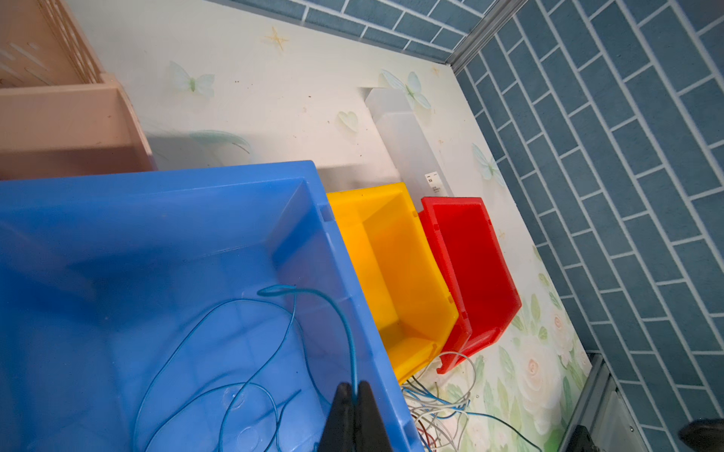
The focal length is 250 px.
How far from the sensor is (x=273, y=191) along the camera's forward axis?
16.2 cm

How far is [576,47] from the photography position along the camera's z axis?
470 millimetres

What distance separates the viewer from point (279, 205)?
18.2cm

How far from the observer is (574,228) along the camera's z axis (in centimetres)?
53.7

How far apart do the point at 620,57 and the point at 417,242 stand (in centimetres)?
51.9

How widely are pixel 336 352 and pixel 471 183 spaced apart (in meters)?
0.44

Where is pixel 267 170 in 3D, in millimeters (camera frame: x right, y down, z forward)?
(-52, -40, 153)

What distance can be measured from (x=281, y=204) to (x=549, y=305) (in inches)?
22.50

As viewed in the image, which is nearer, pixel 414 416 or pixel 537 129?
pixel 414 416

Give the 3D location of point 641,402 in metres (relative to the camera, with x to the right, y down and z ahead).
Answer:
(0.594, 0.308, 0.521)

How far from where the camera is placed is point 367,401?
71mm

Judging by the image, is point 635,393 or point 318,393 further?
point 635,393

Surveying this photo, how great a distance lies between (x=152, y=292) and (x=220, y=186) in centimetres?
11.7

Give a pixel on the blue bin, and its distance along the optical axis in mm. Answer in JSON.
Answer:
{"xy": [235, 171], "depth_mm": 143}

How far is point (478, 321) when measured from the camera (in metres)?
0.35

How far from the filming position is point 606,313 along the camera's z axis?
1.741 feet

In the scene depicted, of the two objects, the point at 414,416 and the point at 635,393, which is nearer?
the point at 414,416

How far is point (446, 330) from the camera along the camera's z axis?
0.25 meters

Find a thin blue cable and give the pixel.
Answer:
[344,324]
